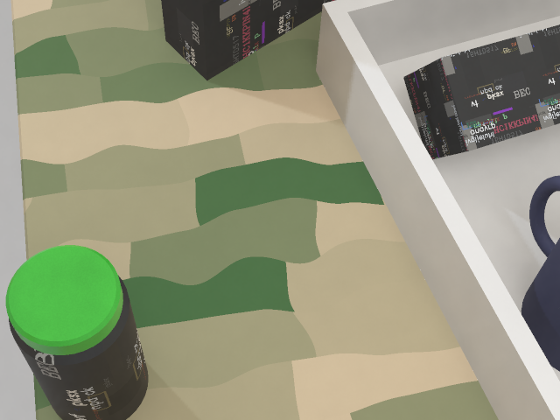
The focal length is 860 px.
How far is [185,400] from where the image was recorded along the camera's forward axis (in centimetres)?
55.5

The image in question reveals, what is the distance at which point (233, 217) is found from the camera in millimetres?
629

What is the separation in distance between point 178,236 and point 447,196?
19.4 cm

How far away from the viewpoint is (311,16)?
2.415 ft

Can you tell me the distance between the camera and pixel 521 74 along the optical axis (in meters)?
0.598

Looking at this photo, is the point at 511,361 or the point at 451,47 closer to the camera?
the point at 511,361

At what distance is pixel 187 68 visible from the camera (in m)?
0.703

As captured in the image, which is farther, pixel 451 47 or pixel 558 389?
pixel 451 47

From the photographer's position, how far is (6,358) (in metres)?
1.429

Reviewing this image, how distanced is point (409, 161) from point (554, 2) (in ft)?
0.840

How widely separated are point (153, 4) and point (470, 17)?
267 millimetres

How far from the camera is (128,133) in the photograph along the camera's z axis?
0.666 m

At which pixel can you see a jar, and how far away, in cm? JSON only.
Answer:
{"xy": [78, 333], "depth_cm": 43.3}

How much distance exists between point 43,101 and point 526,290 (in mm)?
394

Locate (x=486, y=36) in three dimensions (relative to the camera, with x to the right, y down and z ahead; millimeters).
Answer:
(174, -147, 730)

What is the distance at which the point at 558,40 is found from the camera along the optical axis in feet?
1.984

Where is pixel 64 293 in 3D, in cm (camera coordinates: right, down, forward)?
(-11.1, 4.3, 44.5)

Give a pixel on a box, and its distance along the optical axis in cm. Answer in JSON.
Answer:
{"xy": [533, 80], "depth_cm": 59.9}
